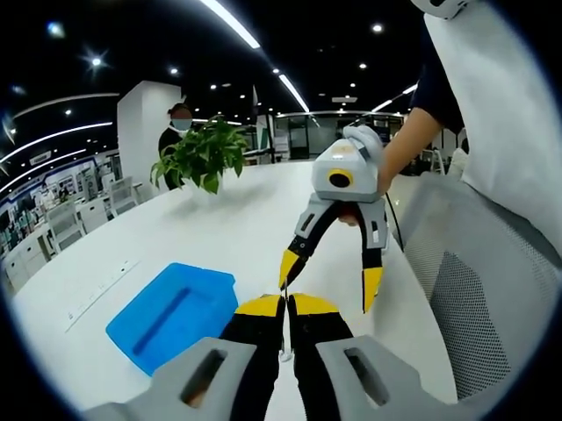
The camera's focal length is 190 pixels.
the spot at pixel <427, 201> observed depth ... 303 mm
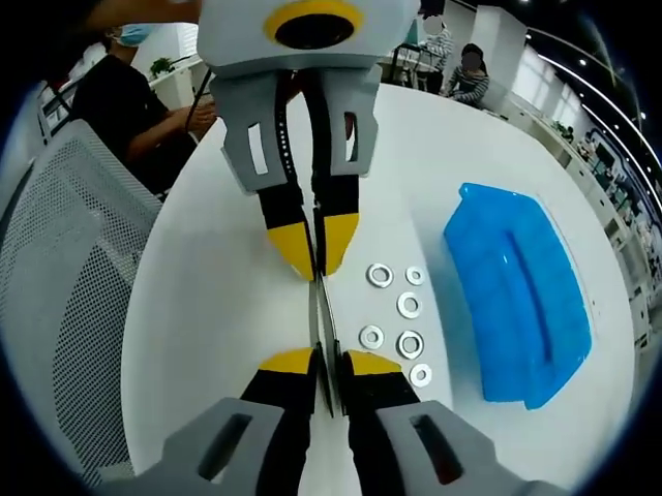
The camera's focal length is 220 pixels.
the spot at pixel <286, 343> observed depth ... 121 mm
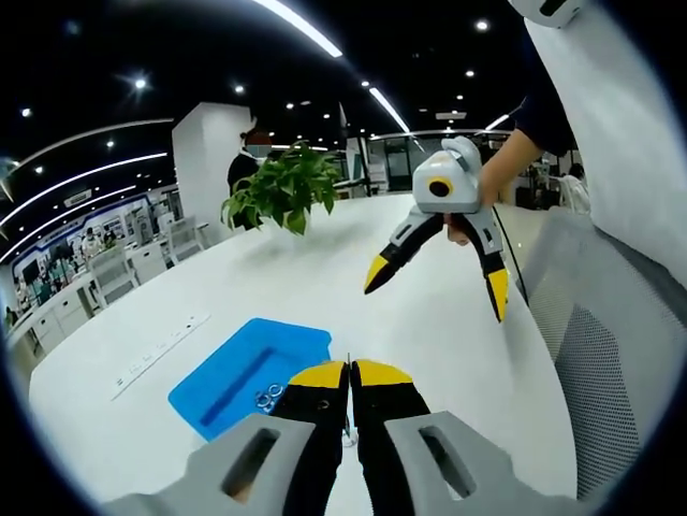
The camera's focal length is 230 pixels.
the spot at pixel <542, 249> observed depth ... 288 mm
